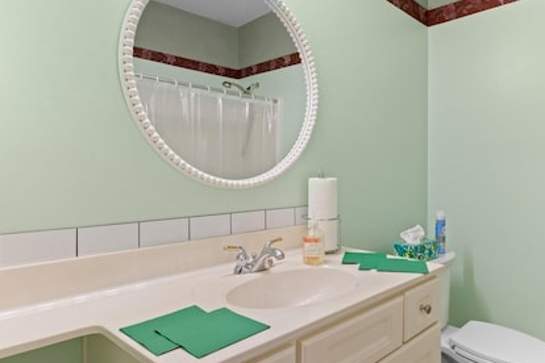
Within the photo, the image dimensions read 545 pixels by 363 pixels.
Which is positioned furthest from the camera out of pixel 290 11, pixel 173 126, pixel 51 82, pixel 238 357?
pixel 290 11

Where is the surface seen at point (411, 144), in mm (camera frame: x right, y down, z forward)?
(777, -209, 1915)

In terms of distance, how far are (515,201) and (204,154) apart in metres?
1.53

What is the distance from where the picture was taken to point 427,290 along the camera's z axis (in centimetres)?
109

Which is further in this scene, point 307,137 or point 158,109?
point 307,137

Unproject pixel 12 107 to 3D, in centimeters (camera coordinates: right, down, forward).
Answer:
(-56, -17, 90)

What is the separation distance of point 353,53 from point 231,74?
0.64 metres

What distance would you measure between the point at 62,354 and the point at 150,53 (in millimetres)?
783

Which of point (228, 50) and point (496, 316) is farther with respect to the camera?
point (496, 316)

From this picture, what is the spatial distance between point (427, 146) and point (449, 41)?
0.61 m

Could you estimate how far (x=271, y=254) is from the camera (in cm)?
114

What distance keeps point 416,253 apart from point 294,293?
65cm

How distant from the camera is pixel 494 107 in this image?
1.75m

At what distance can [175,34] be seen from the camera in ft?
3.73

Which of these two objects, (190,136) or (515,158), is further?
(515,158)

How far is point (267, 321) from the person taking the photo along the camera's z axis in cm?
76

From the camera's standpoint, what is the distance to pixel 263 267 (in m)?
1.13

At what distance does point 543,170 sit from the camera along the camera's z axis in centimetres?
158

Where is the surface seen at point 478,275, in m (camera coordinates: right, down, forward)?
(1.12, 0.51, 1.82)

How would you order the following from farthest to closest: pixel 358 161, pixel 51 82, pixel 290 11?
pixel 358 161
pixel 290 11
pixel 51 82

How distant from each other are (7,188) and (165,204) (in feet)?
1.13

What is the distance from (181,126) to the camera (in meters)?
1.13

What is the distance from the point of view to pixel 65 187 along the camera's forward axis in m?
0.96
